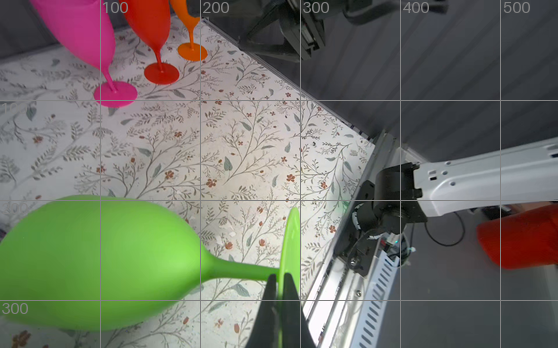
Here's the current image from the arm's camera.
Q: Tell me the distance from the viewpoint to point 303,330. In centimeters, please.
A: 6.3cm
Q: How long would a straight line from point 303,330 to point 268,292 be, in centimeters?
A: 2.1cm
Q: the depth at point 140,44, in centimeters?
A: 50.1cm
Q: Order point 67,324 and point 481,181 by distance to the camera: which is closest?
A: point 67,324
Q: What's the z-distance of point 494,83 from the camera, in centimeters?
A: 40.6cm
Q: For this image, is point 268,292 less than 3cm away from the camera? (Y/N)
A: N
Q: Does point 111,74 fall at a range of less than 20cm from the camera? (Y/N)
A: N
